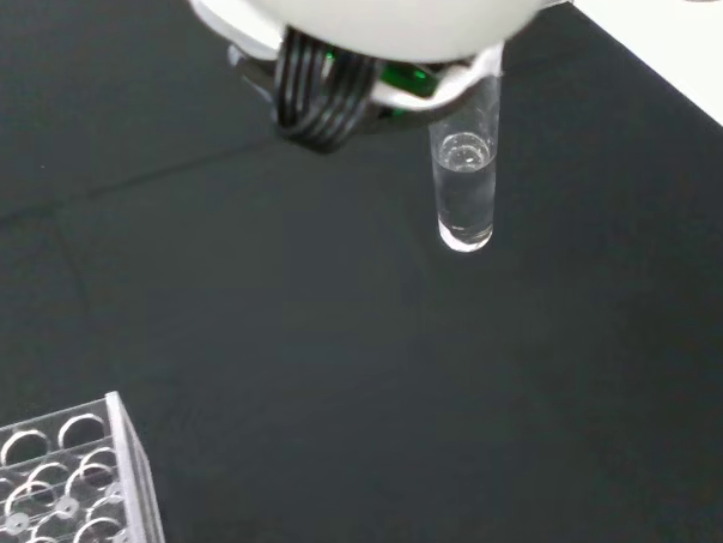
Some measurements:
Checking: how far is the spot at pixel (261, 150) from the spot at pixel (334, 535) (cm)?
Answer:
29.1 cm
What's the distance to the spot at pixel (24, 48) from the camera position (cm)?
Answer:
60.6 cm
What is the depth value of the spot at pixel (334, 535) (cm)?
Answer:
37.4 cm
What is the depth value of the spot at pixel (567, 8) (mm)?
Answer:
696 mm
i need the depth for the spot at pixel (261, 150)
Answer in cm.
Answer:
54.9 cm
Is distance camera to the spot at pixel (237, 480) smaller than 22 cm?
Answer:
no
